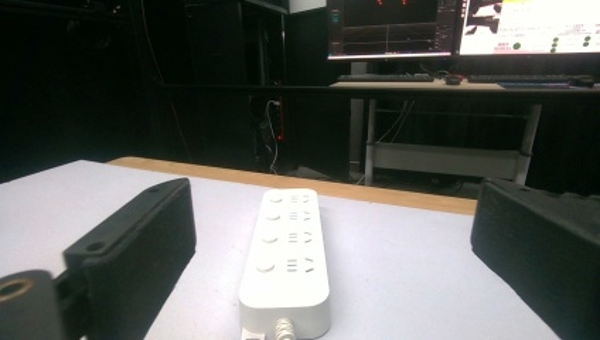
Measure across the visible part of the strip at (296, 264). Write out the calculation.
Actual size ≈ 6.8 cm
Edge pixels: (245, 264), (326, 264)
Apparent size = 326 - 245 = 81 px
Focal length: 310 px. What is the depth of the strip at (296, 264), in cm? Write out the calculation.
Depth = focal length × actual size / apparent size = 310 × 6.8 / 81 = 26.0 cm
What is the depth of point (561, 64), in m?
1.445
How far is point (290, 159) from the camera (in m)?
2.451
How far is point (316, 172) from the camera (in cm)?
241.1
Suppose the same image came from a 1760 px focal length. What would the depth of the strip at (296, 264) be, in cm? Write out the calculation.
Depth = focal length × actual size / apparent size = 1760 × 6.8 / 81 = 147.8 cm
